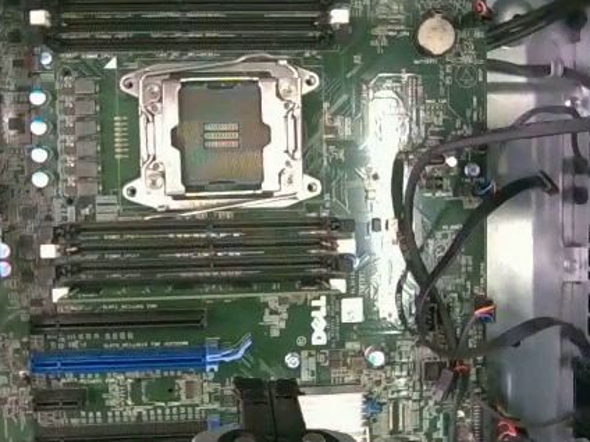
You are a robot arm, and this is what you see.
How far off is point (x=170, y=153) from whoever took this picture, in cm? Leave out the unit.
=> 27.3
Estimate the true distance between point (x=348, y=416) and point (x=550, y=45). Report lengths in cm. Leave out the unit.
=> 23.9
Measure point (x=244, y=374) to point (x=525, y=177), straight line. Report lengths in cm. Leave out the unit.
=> 19.3
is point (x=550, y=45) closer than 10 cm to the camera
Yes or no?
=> No.
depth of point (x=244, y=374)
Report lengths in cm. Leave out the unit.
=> 29.6
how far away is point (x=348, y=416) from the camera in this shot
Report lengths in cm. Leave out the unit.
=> 29.8
